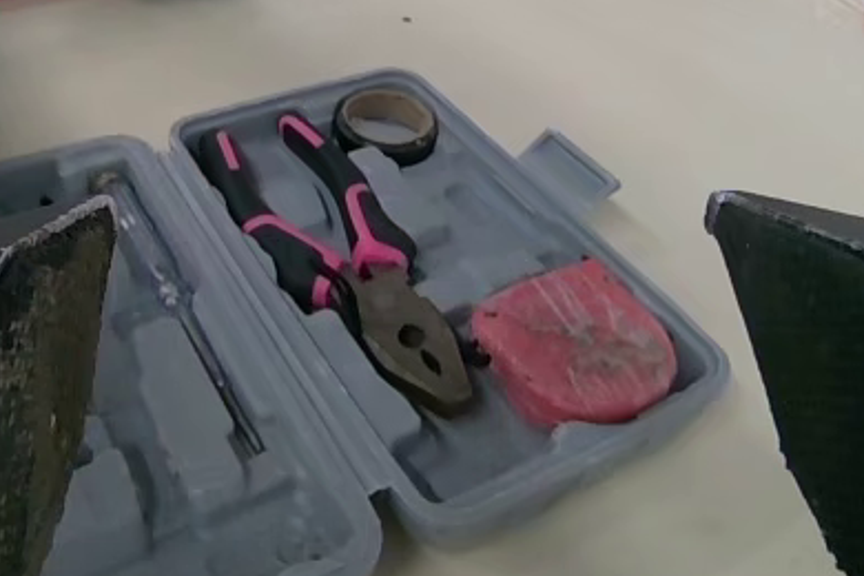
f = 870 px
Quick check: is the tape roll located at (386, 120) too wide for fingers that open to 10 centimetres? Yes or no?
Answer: No
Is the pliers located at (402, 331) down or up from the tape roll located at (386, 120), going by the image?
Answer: Down
